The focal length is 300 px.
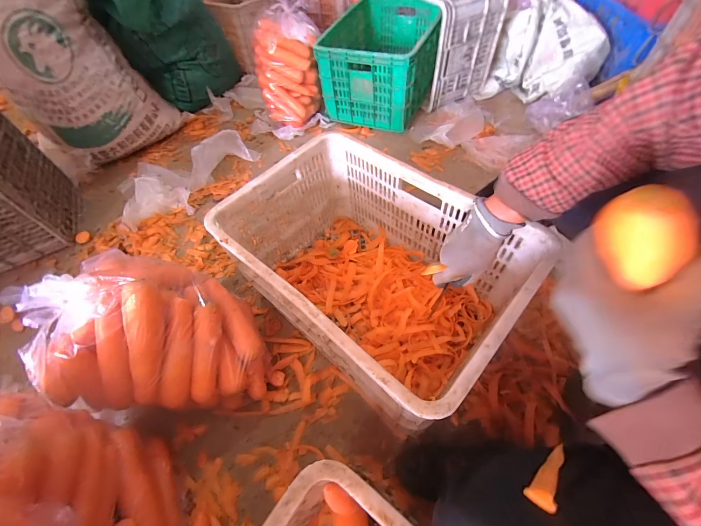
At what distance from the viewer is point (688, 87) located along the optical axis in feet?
0.81

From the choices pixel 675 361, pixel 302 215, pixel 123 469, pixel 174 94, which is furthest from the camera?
pixel 174 94

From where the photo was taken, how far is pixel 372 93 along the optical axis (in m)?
1.03

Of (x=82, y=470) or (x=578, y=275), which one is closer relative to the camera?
(x=578, y=275)

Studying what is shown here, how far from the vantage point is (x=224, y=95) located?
1.31 meters

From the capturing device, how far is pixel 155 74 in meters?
1.14

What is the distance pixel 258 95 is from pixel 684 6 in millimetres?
1312

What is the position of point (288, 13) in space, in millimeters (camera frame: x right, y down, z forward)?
(-204, -822, 991)

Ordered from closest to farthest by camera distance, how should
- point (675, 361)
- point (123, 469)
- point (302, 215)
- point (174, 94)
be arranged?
point (675, 361), point (123, 469), point (302, 215), point (174, 94)

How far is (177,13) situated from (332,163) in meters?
0.90

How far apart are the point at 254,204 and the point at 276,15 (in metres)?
0.79

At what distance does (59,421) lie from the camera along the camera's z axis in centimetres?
39.3

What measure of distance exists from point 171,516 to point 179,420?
0.509ft

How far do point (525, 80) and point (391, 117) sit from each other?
1.730 feet

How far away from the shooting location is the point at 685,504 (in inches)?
7.25

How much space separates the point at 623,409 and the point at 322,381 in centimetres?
52.0

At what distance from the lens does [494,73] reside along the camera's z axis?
1.20 m

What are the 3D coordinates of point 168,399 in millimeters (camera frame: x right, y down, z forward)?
(-303, 228, 502)

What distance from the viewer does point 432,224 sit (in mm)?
637

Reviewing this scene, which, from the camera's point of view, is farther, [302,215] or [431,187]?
[302,215]

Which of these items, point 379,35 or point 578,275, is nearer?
point 578,275

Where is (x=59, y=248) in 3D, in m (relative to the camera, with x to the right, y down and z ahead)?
(-0.844, -0.043, 0.871)

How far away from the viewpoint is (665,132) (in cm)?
27.5
